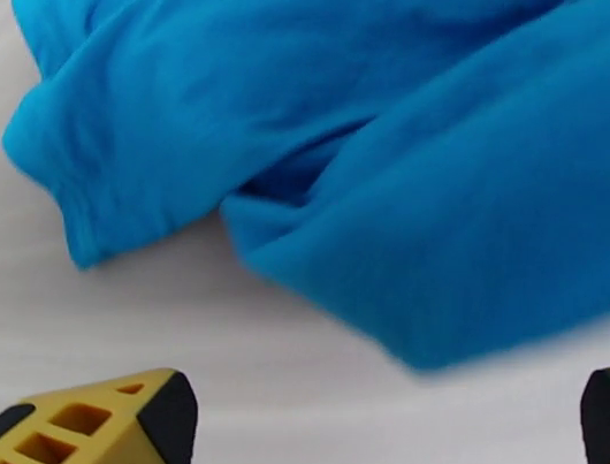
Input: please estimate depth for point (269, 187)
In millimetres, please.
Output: It's roughly 180 millimetres from the lens.
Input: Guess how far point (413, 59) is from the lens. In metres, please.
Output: Somewhere near 0.161 metres.
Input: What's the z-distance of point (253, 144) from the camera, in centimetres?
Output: It's about 17.1 centimetres away.
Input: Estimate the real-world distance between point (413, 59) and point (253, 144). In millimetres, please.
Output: That's roughly 65 millimetres.
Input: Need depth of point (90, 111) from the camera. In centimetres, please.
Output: 18.8 centimetres or so.
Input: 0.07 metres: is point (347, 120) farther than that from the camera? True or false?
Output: True
